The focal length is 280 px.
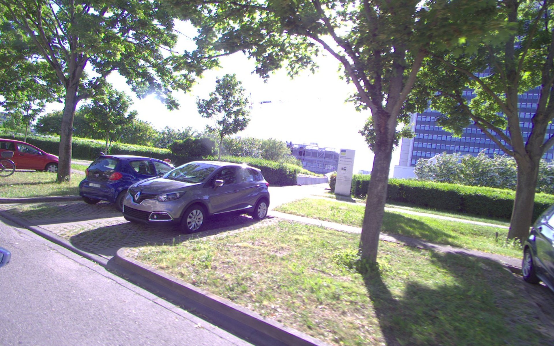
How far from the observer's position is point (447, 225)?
11.7 m

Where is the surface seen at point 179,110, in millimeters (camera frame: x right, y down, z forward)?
(-4213, -2873, 12156)

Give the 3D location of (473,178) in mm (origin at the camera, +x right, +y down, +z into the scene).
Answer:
(22300, -276, 32587)

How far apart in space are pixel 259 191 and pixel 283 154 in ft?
152

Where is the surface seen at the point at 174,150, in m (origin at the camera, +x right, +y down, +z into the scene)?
(-9.11, -2.55, 24.98)

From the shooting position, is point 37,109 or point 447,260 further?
point 37,109

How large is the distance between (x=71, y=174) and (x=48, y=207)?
25.0 ft

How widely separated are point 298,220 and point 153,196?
429cm

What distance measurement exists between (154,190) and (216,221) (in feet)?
7.35

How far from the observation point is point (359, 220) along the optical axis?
9.56m

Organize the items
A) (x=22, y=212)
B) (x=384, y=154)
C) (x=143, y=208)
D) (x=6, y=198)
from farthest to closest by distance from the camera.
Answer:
(x=6, y=198), (x=22, y=212), (x=143, y=208), (x=384, y=154)

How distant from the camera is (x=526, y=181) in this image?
8.87m

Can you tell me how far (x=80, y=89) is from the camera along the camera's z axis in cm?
1102

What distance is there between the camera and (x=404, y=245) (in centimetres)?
669

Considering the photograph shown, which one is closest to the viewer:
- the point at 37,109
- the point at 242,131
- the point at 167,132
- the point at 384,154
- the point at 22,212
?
the point at 384,154

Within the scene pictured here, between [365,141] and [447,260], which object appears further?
[365,141]

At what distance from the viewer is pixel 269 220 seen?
8.05m

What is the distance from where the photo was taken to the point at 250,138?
5693cm

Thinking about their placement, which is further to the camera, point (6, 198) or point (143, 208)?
point (6, 198)

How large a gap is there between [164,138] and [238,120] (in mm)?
30707

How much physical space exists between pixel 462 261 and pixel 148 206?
6451mm

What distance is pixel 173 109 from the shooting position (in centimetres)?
1208

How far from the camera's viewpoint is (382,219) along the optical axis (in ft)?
16.2
